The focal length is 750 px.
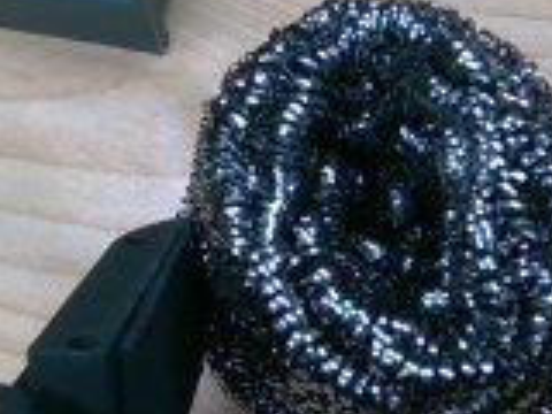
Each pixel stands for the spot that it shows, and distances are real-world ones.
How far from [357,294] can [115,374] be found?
0.025 metres

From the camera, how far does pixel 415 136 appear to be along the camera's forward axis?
8.5cm

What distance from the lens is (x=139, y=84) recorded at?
5.98 inches

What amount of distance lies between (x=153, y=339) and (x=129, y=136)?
7.5 centimetres

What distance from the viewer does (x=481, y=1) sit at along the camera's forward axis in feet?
0.499

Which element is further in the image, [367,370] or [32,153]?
[32,153]

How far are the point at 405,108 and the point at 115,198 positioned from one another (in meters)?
0.070

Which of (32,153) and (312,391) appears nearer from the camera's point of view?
(312,391)

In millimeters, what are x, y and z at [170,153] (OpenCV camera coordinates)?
(-19, -10, 143)

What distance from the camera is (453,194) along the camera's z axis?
0.262 feet

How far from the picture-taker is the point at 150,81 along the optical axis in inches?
5.98

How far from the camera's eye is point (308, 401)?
0.078m

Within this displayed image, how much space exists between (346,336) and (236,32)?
0.095m

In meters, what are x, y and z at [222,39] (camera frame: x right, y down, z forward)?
(-0.010, -0.034, 0.155)

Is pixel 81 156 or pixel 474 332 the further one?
pixel 81 156

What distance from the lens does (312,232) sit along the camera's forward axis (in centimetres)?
8.1

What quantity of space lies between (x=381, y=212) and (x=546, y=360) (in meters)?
0.024

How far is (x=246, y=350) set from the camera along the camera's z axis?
8.2 cm

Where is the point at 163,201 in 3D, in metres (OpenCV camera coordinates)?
(-0.020, -0.001, 0.137)

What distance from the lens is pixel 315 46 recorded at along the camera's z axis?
0.293 feet
